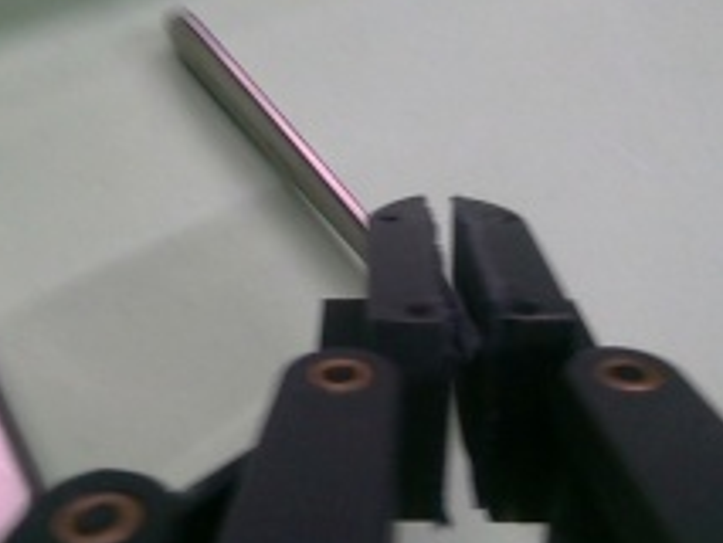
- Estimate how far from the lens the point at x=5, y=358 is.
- 11.2 cm from the camera.
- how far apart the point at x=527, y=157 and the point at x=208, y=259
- The distance is about 7.8 cm.
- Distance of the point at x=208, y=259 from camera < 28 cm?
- Yes.
